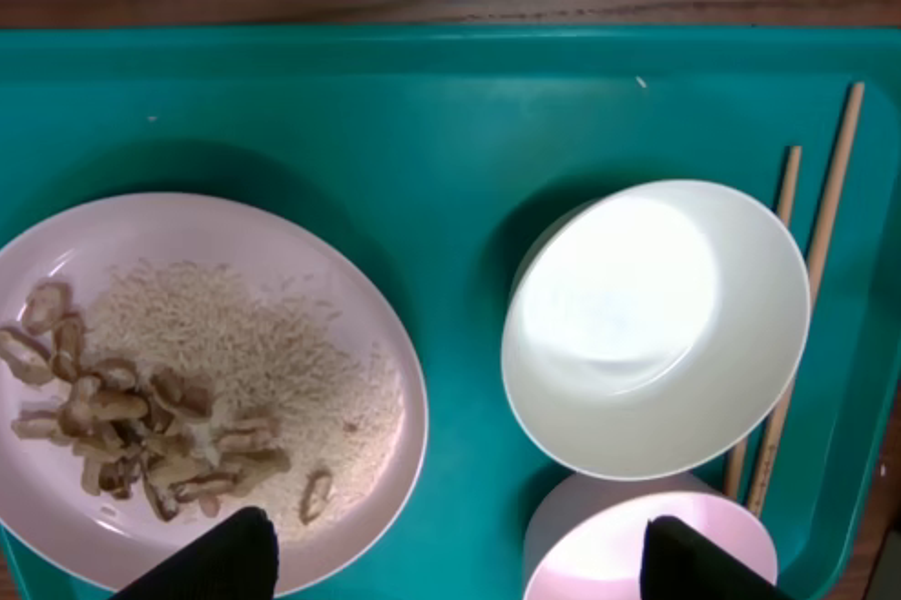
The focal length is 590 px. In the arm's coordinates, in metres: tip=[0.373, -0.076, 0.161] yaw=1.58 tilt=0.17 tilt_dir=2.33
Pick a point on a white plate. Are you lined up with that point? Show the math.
White plate: at (101, 537)
Going straight down, the gripper lands at: (412, 277)
Gap right in the image ≈ -0.142 m
Gap up in the image ≈ -0.114 m
Image right, in the arm's axes = (cos(yaw), sin(yaw)) = (cos(1.58), sin(1.58)) = (-0.009, 1.000)
Image up, in the arm's axes = (-sin(yaw), cos(yaw)) = (-1.000, -0.009)
Move = gap right × image right + gap up × image up = -0.142 × (-0.009, 1.000) + (-0.114) × (-1.000, -0.009) = (0.115, -0.141) m
New position = tip + move = (0.373, -0.076) + (0.115, -0.141) = (0.488, -0.217) m
Distance to move = √(0.115² + (-0.141)²) = 0.182 m
Lined up (within 0.02 m)? 0.182 ≥ 0.02, so no
